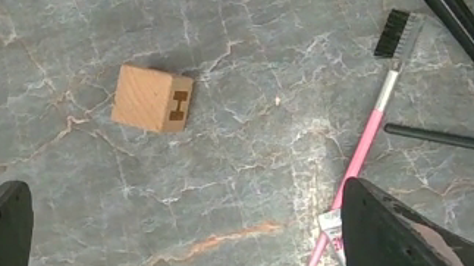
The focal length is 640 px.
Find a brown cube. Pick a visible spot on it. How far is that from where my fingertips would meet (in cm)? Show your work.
Where the fingertips would meet: at (183, 196), depth ≈ 14.9 cm
Brown cube: at (153, 93), depth ≈ 31.9 cm
Forward = object depth − fingertip depth = 31.9 − 14.9 = 17.0 cm
Right of the fingertips ≈ -1.7 cm
Down from the fingertips ≈ -3.0 cm
Total distance = √(forward² + right² + down²) = √(17.0² + (-1.7)² + (-3.0)²) = 17.3 cm
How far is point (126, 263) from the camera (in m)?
0.36
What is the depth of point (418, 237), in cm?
10.4
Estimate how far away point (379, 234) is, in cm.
11.7
